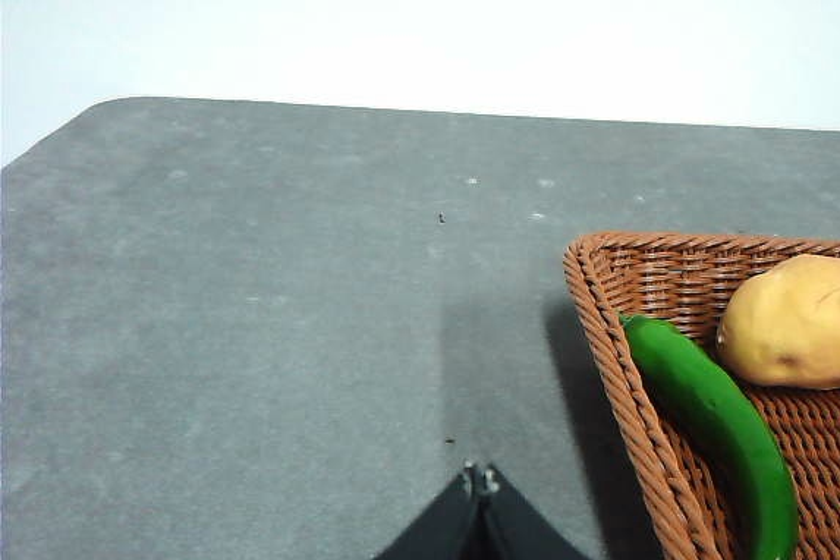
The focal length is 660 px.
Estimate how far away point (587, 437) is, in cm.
31.5
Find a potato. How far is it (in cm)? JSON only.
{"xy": [812, 323], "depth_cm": 29.8}
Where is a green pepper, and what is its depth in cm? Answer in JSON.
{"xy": [689, 387], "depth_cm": 29.3}
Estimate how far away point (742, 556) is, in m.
0.25
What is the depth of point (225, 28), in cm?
67.4
